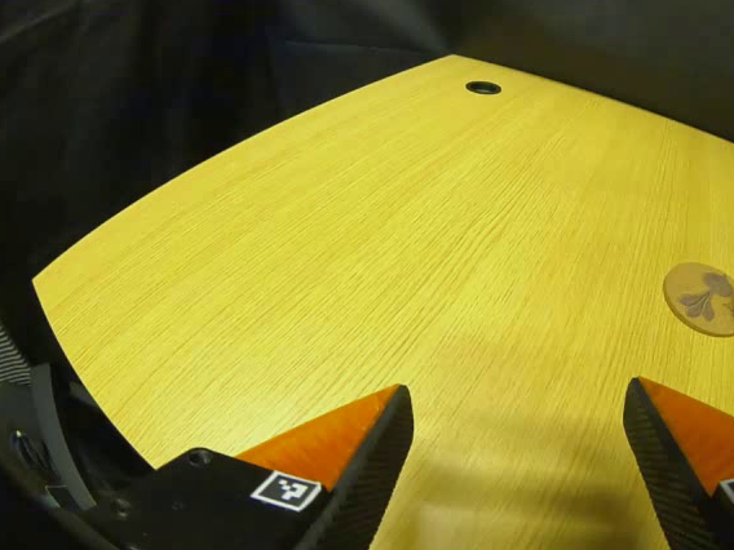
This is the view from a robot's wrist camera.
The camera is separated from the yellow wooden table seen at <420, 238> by 30.4 centimetres.
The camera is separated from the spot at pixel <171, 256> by 29.7 centimetres.
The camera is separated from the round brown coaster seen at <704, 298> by 23.4 centimetres.
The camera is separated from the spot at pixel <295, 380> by 22.7 centimetres.
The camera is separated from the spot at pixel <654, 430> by 9.2 centimetres.
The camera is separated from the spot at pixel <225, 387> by 22.3 centimetres.
